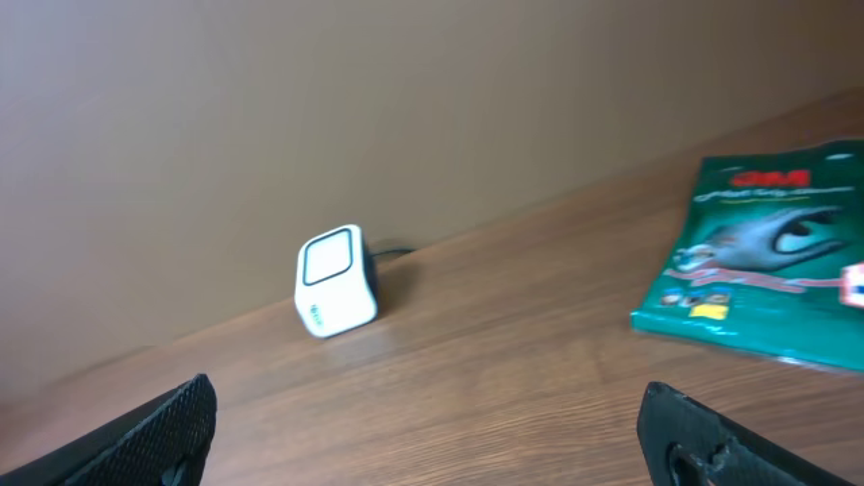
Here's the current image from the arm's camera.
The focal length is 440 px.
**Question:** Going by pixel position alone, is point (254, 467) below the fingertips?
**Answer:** Yes.

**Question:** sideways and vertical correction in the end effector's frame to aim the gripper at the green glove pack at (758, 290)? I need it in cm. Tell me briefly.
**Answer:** Move the gripper 23.8 cm right and 9.2 cm down.

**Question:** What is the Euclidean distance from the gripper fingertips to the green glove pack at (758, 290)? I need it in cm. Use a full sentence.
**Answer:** The gap between the jaw tips and the green glove pack at (758, 290) is about 32.5 cm.

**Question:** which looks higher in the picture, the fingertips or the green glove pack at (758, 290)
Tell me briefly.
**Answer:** In the picture, the green glove pack at (758, 290) appears higher than the fingertips.

